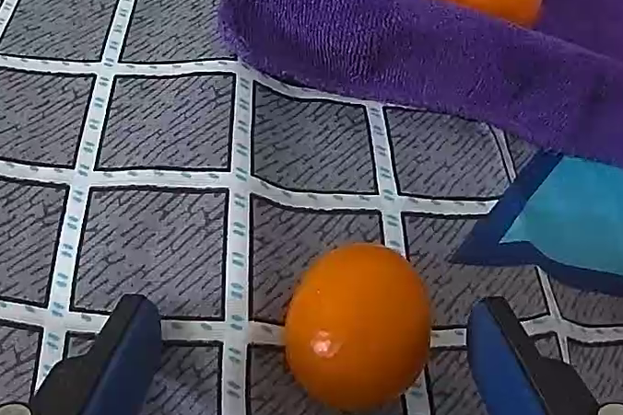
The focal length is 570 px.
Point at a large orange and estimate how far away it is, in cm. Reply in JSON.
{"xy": [358, 327], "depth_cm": 10.5}
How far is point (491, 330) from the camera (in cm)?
10.2
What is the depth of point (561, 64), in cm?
15.7
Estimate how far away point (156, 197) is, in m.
0.138
